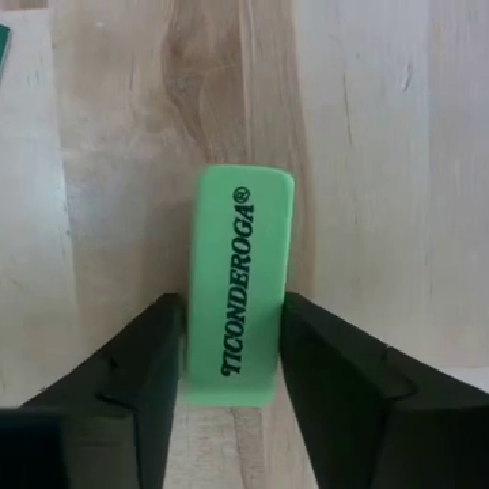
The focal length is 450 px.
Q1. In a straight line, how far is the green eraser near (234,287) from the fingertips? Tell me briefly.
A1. The green eraser near (234,287) is located 1.3 centimetres from the end effector's fingertips.

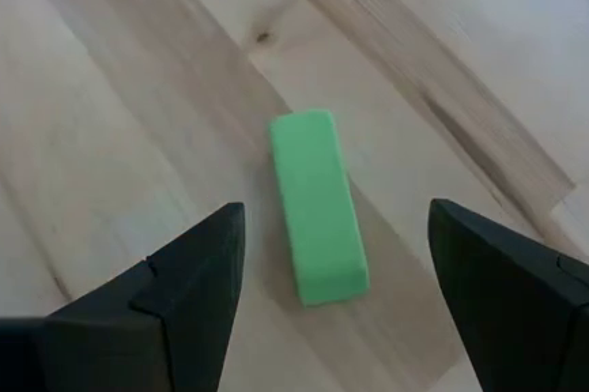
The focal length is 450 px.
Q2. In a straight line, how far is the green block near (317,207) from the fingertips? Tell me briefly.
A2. The green block near (317,207) is located 3.2 centimetres from the end effector's fingertips.

